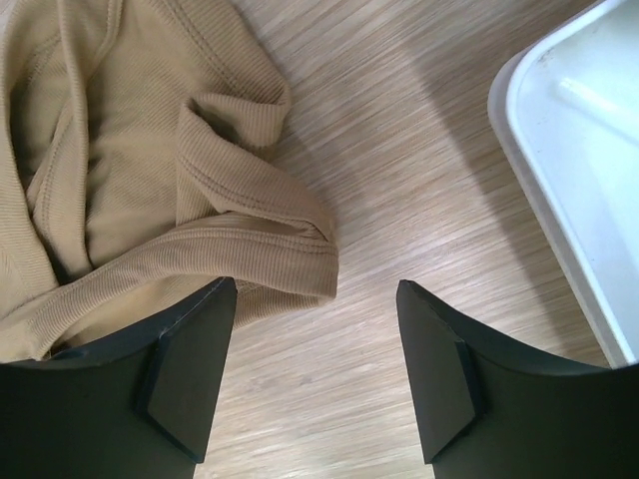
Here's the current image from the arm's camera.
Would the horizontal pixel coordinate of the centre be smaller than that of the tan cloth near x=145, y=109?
no
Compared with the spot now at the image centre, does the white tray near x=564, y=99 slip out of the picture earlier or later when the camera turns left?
earlier
